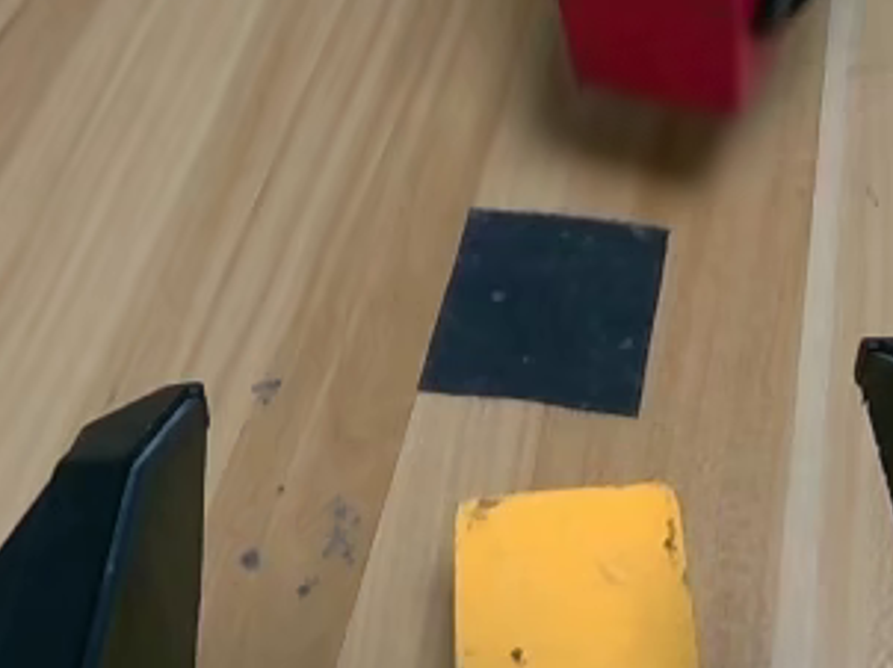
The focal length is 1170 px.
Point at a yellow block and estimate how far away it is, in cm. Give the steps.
Location: (575, 616)
Endpoints: (457, 645), (693, 632)
Size in pixels = sqrt((693 - 457)**2 + (645 - 632)**2) = 236 px
Real size ~ 3.9 cm
Depth = focal length * real size / size in pixels = 1170 * 3.9 / 236 = 19.3 cm
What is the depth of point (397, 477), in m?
0.254
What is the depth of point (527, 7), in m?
0.335
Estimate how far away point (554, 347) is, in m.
0.267
